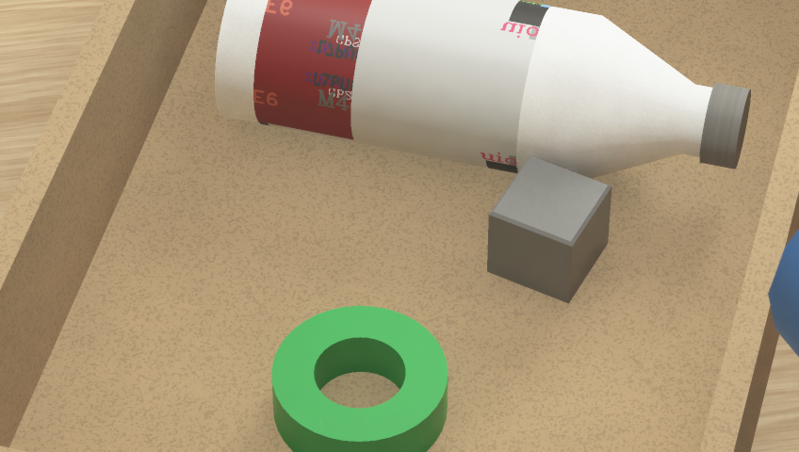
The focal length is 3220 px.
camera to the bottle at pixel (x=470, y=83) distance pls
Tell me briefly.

About 116.6 centimeters.

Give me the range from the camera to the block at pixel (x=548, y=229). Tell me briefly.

Close to 114.5 centimeters.

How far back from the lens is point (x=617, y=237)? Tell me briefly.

It's roughly 118.7 centimeters from the lens.

